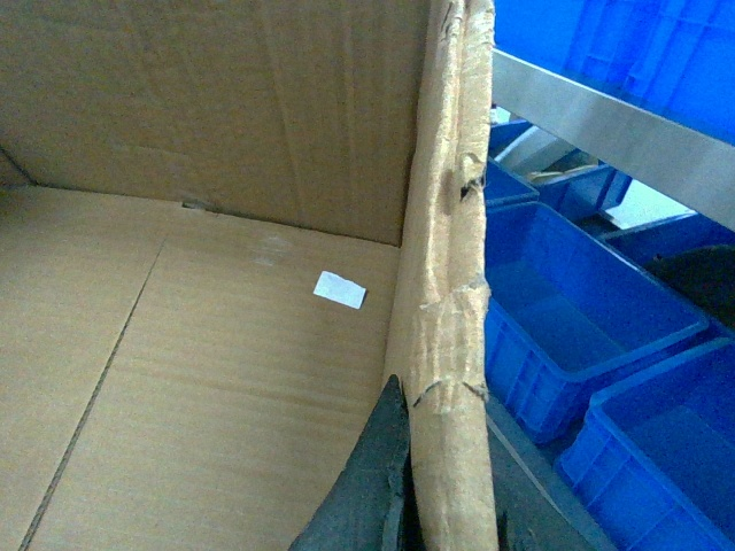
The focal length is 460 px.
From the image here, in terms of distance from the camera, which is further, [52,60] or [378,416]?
[52,60]

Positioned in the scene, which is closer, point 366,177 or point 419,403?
point 419,403

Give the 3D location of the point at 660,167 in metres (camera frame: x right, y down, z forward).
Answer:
(0.308, -0.128, 0.496)

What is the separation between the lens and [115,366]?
0.26 meters

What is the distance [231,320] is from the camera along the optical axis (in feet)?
0.91

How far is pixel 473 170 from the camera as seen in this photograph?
90 mm

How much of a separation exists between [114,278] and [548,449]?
70.8cm

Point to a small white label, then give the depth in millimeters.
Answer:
(340,289), 291 millimeters

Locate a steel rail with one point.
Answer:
[608,126]

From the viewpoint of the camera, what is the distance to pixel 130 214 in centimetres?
31.6

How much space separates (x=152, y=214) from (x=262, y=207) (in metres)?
0.08

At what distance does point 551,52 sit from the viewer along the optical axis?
2.050 ft

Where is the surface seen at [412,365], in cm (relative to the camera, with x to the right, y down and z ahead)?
(0.6, 1.4, 7.9)

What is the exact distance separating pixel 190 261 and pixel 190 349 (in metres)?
0.06

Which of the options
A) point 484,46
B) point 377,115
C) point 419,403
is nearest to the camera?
point 419,403

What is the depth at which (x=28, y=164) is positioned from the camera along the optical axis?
12.36 inches

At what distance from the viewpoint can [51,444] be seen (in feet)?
0.77

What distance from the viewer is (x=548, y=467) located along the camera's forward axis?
29.00 inches

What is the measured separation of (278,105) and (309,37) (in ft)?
0.14
